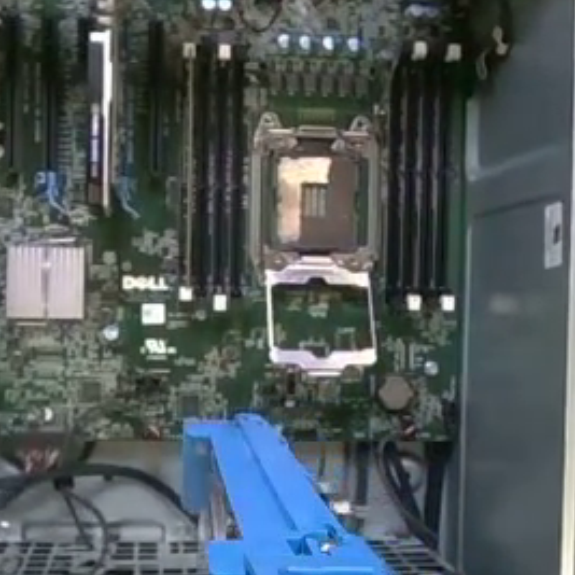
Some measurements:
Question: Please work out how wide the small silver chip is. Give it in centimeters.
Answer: 4.4

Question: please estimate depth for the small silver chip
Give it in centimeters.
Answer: 49.2

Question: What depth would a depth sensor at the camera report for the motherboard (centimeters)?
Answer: 50.0

